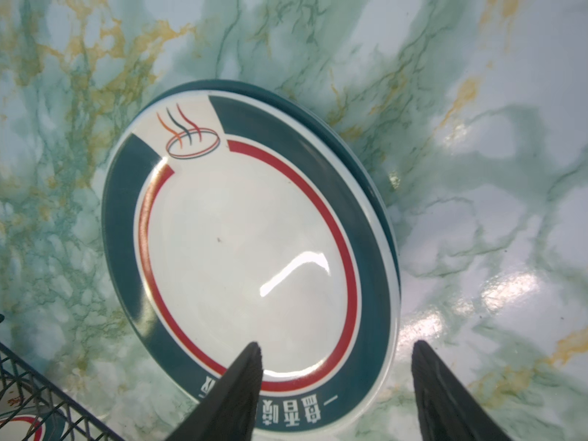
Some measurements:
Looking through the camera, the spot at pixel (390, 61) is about 102mm away.
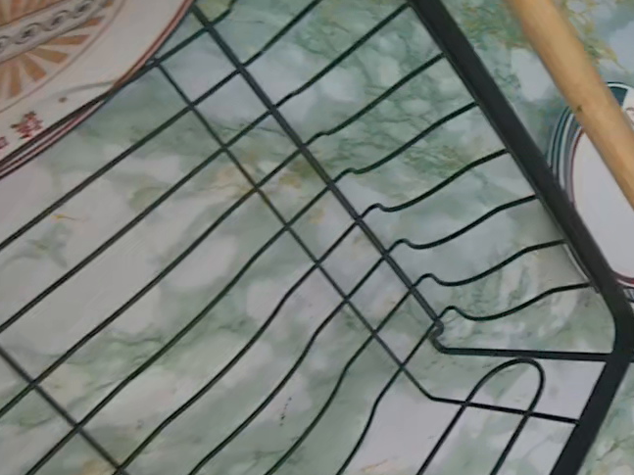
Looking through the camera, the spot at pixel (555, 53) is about 252mm away.
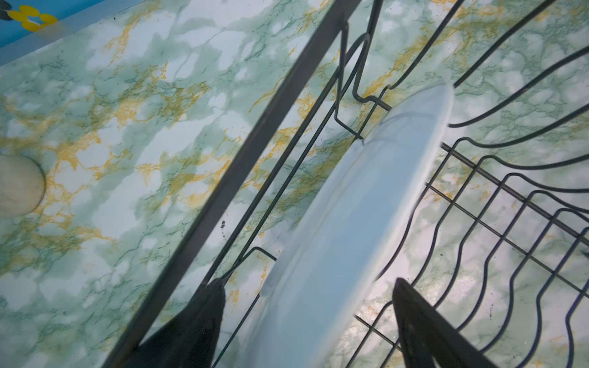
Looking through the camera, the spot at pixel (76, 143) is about 232mm away.
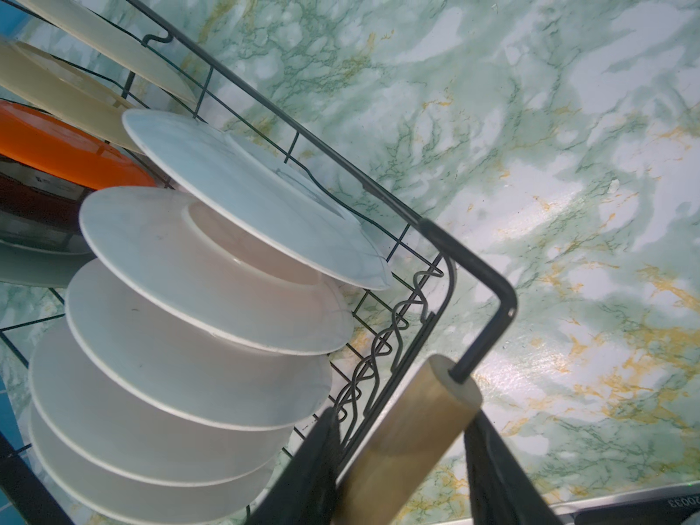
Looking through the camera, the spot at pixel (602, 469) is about 216mm away.
